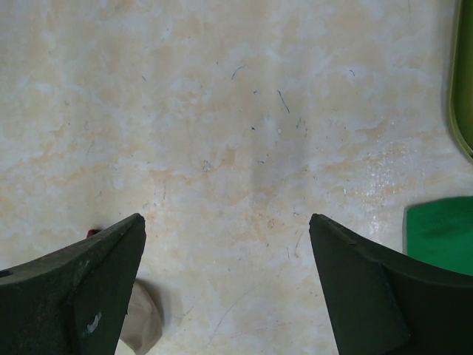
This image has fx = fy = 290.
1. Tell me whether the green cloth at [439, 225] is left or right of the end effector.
right
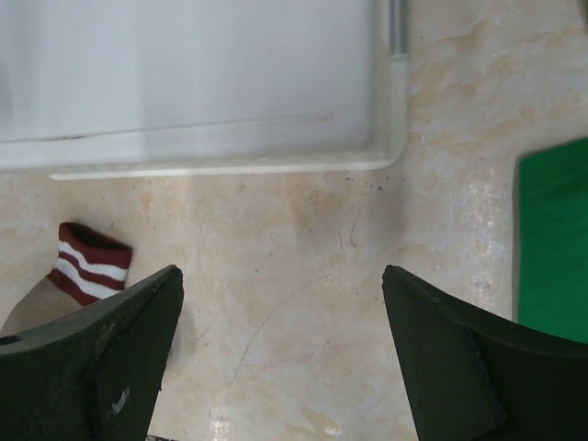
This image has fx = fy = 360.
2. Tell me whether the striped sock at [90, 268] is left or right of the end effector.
left
